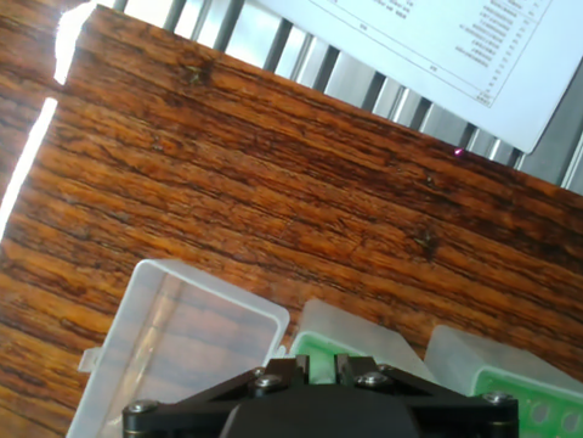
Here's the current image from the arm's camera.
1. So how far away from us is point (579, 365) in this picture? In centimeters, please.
41.3 centimeters.
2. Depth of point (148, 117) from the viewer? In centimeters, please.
42.1 centimeters.
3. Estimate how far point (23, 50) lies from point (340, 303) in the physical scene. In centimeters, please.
30.3 centimeters.
